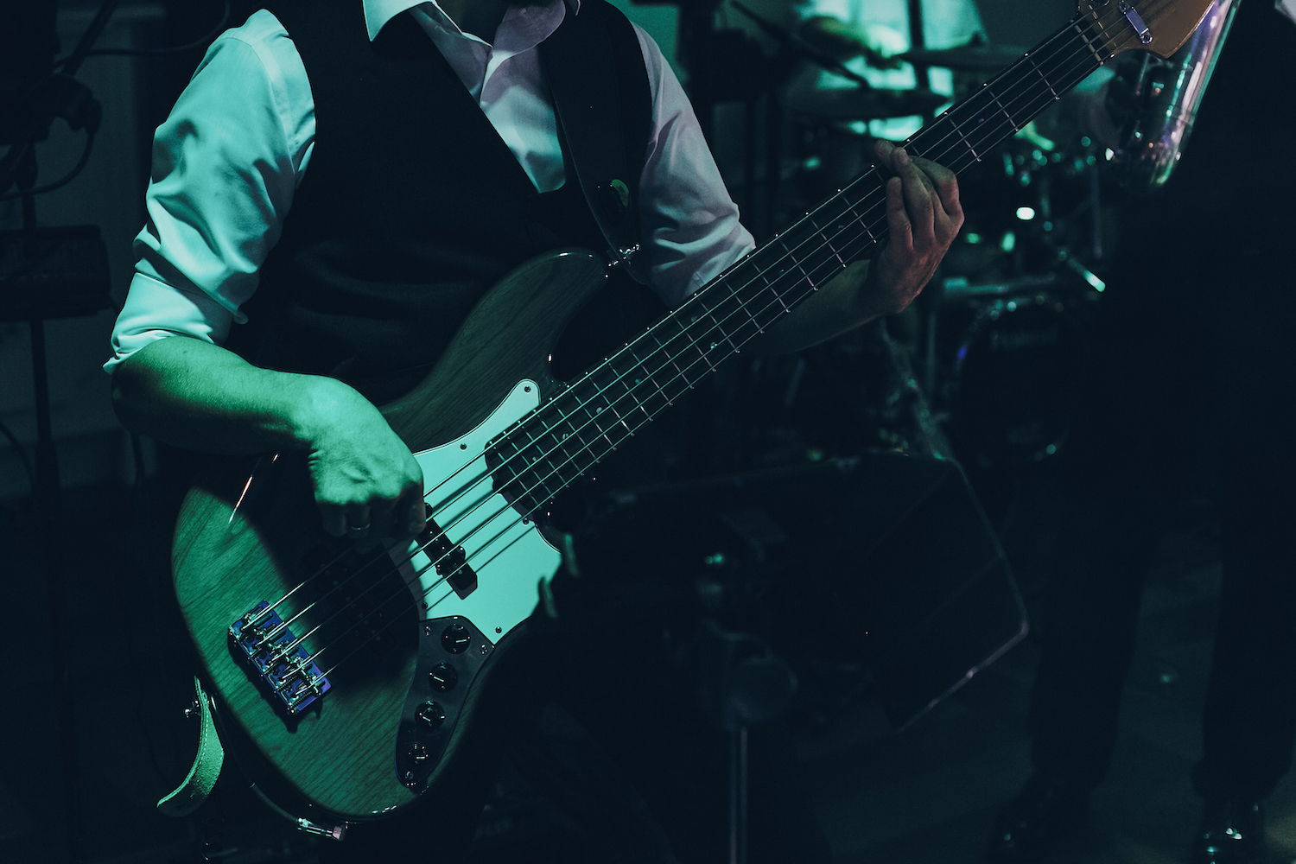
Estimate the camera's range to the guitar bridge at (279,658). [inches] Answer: 56.6
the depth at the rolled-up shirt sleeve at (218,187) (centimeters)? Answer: 145.4
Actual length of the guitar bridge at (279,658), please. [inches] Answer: 3.5
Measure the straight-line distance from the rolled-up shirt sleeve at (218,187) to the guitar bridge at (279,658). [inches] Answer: 15.4
